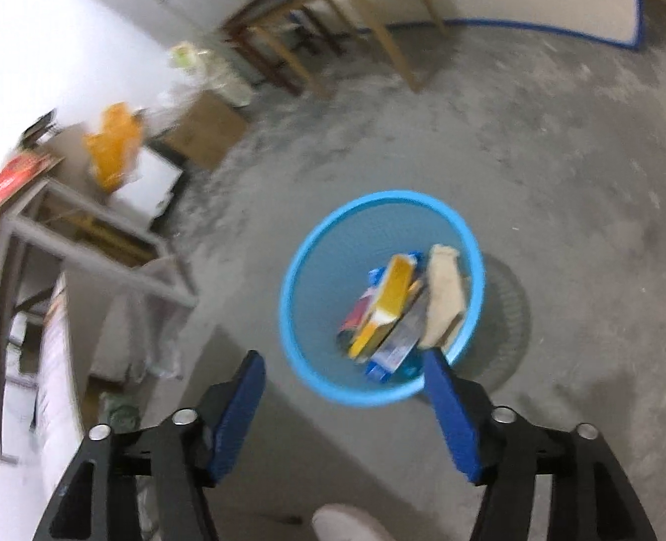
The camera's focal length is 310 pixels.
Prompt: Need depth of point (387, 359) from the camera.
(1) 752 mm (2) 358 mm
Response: (2) 358 mm

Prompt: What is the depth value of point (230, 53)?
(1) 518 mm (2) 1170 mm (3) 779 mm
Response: (2) 1170 mm

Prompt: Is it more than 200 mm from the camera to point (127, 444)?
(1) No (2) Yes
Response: (1) No

